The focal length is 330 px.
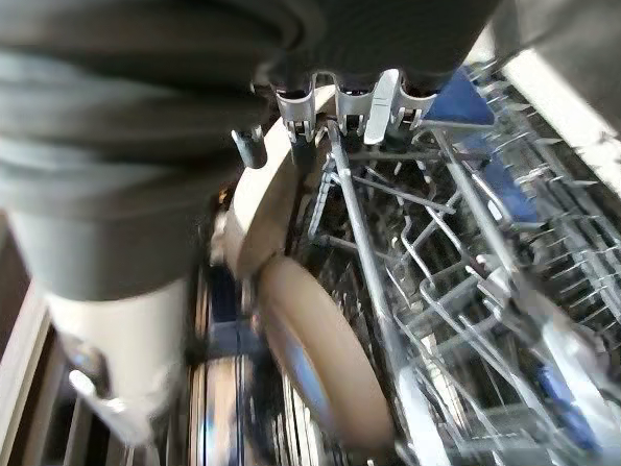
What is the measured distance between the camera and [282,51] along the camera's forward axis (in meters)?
0.064

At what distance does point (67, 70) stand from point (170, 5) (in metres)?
0.019

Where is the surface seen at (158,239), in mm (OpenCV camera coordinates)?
(-40, 2, 85)

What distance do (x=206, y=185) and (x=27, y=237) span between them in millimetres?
47

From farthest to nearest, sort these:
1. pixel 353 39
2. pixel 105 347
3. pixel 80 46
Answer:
pixel 105 347, pixel 353 39, pixel 80 46

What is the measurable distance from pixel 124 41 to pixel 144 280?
0.241ft

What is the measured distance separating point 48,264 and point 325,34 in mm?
85

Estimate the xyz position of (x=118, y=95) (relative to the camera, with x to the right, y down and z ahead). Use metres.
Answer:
(-0.031, -0.022, 0.054)

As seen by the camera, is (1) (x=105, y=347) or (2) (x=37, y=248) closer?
(2) (x=37, y=248)

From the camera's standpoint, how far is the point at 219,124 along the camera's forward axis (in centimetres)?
6.9

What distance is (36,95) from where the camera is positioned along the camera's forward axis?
0.168ft

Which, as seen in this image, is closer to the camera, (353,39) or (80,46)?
(80,46)

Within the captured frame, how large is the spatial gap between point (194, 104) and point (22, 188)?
3.6cm

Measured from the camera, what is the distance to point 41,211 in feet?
0.206

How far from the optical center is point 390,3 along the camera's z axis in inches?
2.42

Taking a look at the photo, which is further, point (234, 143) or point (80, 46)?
point (234, 143)

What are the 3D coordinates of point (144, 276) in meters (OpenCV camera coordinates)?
(-0.051, 0.014, 0.100)

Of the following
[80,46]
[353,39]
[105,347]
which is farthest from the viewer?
[105,347]

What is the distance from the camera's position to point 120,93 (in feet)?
0.176

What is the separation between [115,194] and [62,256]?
3.2cm

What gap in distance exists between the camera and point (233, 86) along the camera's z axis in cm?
6.5

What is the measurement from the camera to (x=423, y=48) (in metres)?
0.074

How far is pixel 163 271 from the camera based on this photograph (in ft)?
0.338
